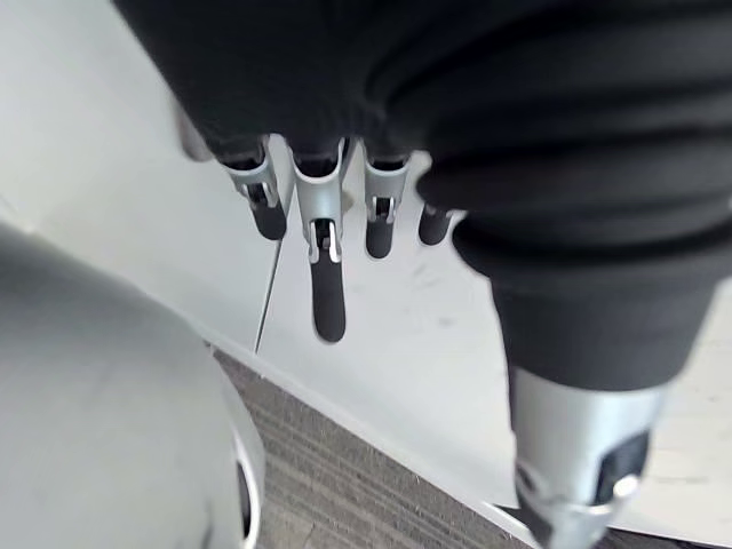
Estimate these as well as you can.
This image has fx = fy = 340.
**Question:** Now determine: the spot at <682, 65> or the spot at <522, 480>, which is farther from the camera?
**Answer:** the spot at <522, 480>

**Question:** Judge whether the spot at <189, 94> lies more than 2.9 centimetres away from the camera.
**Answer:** yep

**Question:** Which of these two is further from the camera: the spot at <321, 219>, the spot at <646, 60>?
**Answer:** the spot at <321, 219>

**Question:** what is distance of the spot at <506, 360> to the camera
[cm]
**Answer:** 7.4 centimetres

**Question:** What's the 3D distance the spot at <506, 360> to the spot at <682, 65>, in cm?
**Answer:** 5.5 centimetres

